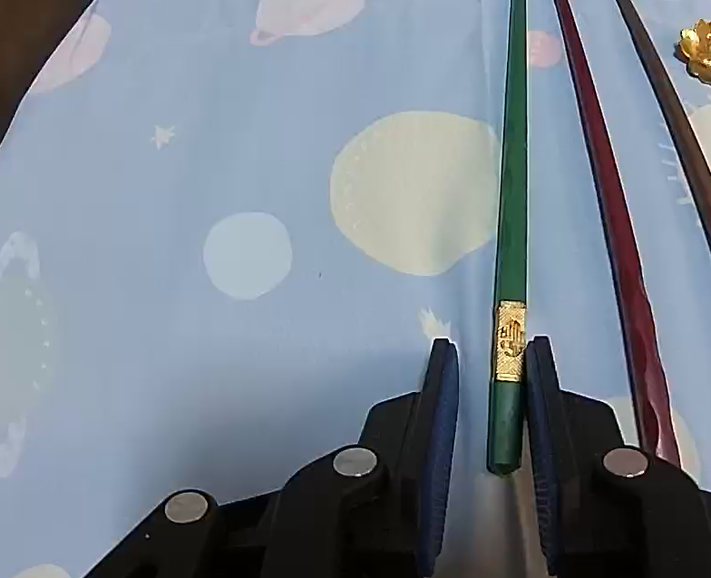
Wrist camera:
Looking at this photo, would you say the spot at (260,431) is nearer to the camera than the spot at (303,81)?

yep

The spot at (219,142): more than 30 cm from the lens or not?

nope

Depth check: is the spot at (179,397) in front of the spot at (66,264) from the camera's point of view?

yep

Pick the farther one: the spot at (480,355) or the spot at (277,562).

the spot at (480,355)

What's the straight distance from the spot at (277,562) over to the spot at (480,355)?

7.8 cm

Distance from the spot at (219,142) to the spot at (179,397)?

7.8 cm

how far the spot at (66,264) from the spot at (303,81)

9.5 cm

